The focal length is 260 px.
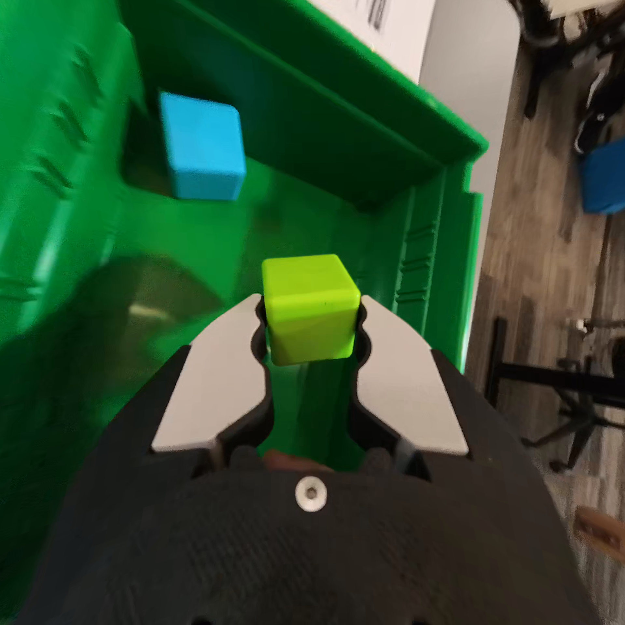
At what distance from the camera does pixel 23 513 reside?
0.13 metres

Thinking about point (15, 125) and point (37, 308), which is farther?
point (37, 308)

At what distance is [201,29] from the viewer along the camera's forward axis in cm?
12.6

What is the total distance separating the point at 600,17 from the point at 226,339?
272.7cm

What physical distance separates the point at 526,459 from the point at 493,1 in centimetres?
55.0

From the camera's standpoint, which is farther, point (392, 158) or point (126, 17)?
point (392, 158)

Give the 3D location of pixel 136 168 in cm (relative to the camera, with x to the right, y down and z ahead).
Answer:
(-11.5, -9.4, 17.1)

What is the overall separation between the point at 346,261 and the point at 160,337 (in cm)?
15.8

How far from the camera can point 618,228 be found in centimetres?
209.7

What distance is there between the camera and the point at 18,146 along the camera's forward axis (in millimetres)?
89

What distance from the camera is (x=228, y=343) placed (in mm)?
94

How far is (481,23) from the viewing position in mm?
328

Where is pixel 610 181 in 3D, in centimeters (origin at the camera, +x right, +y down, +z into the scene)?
(198.6, -87.4, 174.6)

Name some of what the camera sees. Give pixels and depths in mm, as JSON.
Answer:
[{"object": "green bin", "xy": [304, 111], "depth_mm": 160}, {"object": "blue cube", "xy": [202, 148], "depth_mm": 149}, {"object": "lime green cube", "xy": [309, 311], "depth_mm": 111}]

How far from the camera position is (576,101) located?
185.9 cm

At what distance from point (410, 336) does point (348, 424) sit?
4.1 cm

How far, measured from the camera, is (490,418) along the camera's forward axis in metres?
0.07

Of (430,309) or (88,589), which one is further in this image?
(430,309)
